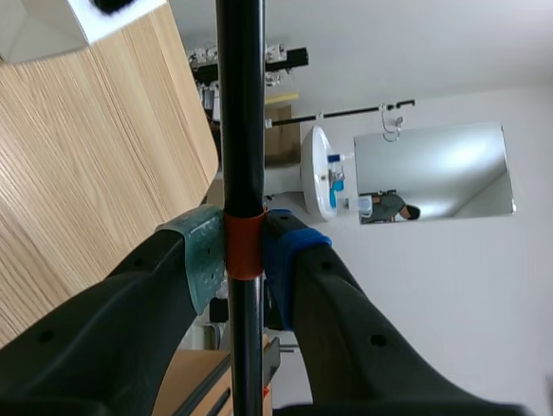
Measured from the camera, the spot at (363, 274) is 2.27 meters away.
Relative to the camera, the spot at (60, 239) sits at a depth of 0.33 meters.
The distance separating the spot at (267, 43) and the spot at (505, 66) is roughly 1.32 meters.
The segment joining the spot at (363, 274) and the spot at (50, 177) has a length of 2.13 meters.
In this photo, of the spot at (50, 177) and the spot at (505, 66), the one closer to the camera is the spot at (50, 177).
Depth comparison of the spot at (540, 47) and the spot at (16, 319): the farther is the spot at (540, 47).
